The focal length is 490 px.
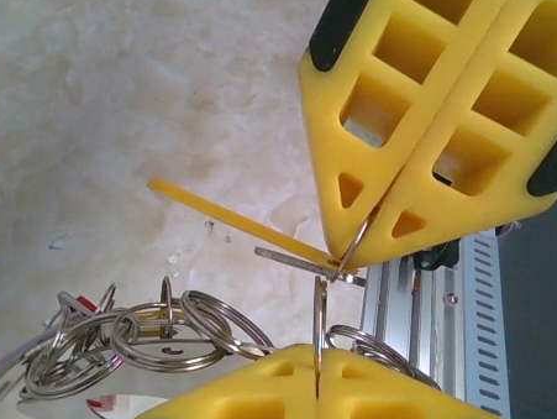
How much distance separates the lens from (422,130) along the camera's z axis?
8.1 cm

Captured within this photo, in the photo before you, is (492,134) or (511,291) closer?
(492,134)

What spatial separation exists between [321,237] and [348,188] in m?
0.30

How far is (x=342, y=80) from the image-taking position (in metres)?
0.08

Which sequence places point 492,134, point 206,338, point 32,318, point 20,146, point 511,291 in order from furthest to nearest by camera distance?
point 511,291, point 20,146, point 32,318, point 206,338, point 492,134

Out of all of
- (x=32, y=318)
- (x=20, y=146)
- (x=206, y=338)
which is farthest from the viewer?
(x=20, y=146)

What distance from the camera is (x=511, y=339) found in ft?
1.29

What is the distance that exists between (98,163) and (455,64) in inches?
13.02

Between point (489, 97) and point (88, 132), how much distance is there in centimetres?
34.8

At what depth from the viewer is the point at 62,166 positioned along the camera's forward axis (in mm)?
355

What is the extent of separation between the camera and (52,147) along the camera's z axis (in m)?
0.36

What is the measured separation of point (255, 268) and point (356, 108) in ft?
0.90

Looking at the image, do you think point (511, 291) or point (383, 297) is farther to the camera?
point (511, 291)

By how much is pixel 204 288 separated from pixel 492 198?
27.7 centimetres

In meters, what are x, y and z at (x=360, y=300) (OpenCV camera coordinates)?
(0.063, 0.070, 0.371)

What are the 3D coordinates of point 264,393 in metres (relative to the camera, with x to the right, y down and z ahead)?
(-0.002, 0.028, 0.074)

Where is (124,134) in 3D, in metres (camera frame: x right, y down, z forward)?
(-0.120, -0.059, 0.387)

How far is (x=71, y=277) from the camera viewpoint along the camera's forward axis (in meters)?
0.32

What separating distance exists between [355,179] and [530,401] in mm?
368

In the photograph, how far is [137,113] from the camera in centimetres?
40.2

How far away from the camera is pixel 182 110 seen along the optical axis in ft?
1.37

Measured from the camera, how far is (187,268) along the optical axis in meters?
0.34

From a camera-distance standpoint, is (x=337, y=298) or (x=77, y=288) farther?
(x=337, y=298)
